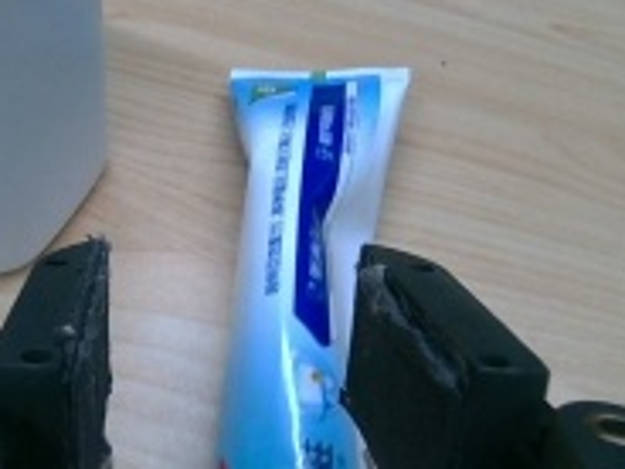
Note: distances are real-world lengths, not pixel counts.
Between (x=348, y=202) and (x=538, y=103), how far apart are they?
109 millimetres

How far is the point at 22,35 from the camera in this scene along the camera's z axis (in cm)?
15.4

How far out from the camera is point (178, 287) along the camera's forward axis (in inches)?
8.37

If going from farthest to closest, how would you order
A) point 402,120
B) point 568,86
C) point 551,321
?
point 568,86
point 402,120
point 551,321

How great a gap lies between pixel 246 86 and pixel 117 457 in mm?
126

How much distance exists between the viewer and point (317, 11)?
29.9 cm

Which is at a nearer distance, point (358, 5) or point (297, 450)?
point (297, 450)

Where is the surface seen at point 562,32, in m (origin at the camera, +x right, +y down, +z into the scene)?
(0.093, -0.077, 0.312)

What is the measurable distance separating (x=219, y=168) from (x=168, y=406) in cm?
8.5

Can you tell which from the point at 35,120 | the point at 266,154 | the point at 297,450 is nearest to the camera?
the point at 297,450

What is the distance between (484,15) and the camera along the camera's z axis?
0.312 metres

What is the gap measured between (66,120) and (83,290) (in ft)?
0.370

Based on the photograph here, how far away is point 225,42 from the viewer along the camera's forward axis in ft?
0.919

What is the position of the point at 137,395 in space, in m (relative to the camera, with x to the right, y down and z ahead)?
(-0.047, 0.043, 0.190)

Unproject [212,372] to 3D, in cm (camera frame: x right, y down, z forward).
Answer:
(-2.8, 3.8, 19.9)

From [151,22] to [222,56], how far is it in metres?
0.033

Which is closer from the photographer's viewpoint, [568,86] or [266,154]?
[266,154]

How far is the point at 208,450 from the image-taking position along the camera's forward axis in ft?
0.608

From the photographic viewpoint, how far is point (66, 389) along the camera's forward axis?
0.072m

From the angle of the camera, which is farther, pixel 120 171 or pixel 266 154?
pixel 120 171

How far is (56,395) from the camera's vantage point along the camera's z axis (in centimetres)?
7.1

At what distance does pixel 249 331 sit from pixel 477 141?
0.429ft

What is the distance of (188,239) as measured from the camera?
8.78 inches
